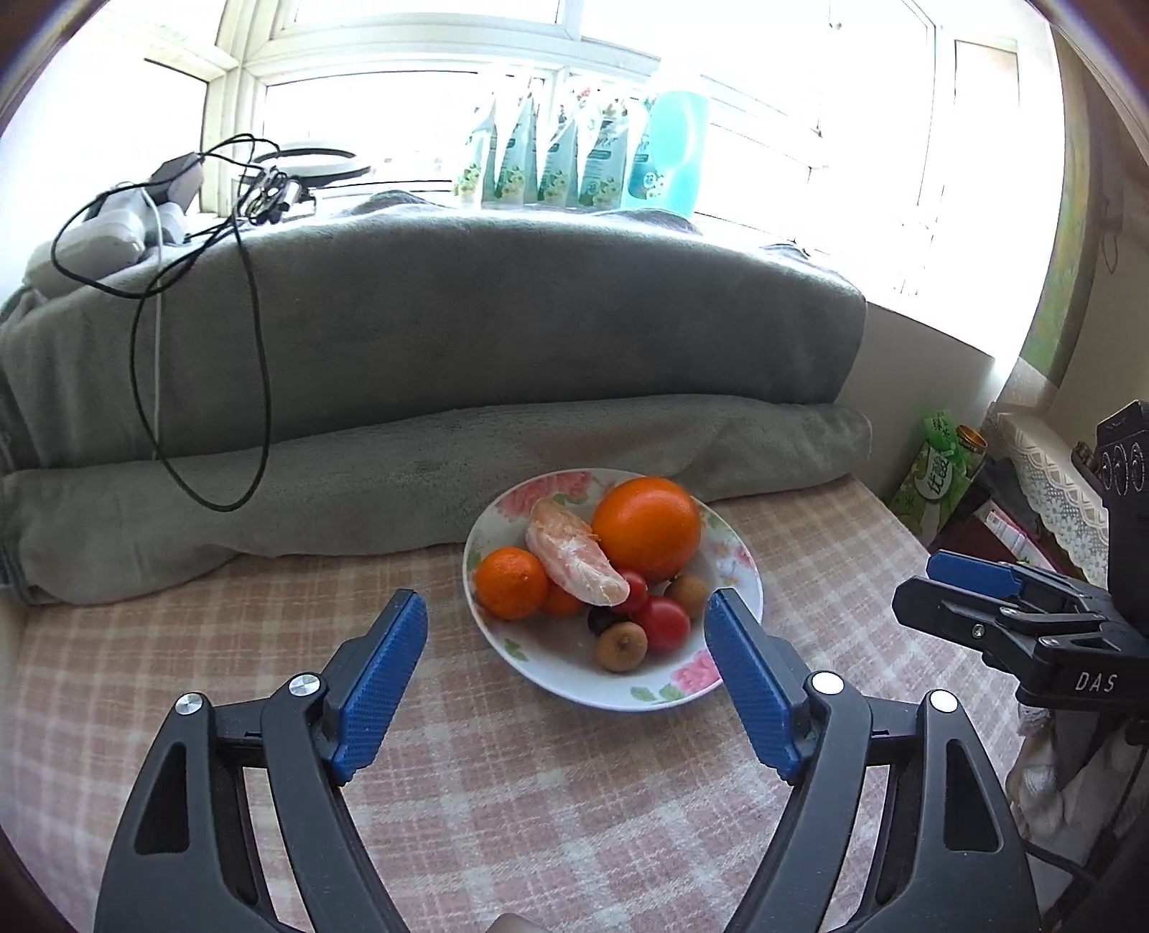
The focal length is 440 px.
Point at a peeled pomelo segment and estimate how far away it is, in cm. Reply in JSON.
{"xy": [560, 539], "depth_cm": 21.5}
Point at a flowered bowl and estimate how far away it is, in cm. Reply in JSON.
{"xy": [552, 652], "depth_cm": 21.7}
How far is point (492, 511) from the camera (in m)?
0.273
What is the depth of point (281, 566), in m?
0.246
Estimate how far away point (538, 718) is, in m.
0.203
